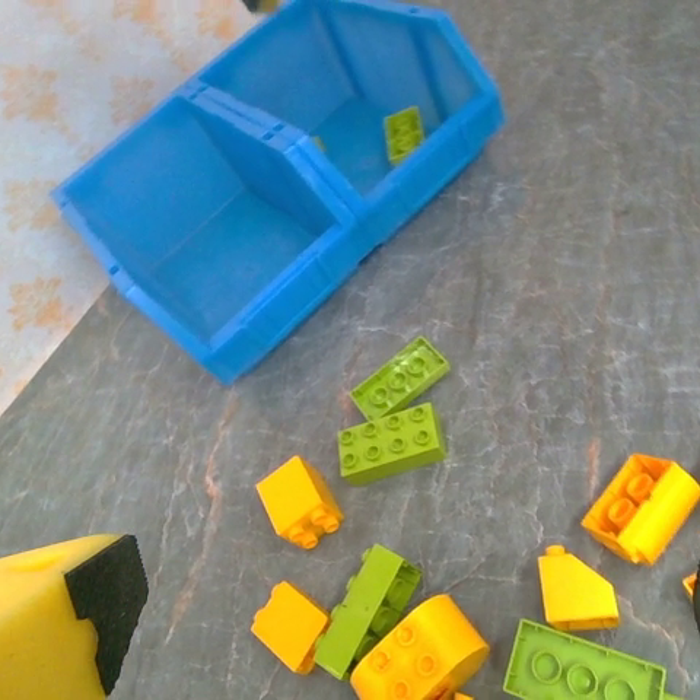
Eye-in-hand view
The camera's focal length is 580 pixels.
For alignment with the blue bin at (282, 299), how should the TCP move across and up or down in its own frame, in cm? The alignment correction needed for the blue bin at (282, 299) in gripper coordinates is 9.9 centimeters to the left and 7.3 centimeters down.
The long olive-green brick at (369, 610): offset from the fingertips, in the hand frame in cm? About 2.5 centimeters to the left, 17.0 centimeters down and 13.2 centimeters forward.
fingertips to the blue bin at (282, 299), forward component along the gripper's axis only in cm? That'd be 31.4 centimeters.
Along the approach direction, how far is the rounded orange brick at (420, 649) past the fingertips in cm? Roughly 10.8 centimeters.
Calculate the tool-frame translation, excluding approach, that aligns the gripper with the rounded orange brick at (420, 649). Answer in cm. The sideways and vertical offset from the gripper's axis to the rounded orange brick at (420, 649) is 0.1 centimeters to the right and 16.6 centimeters down.
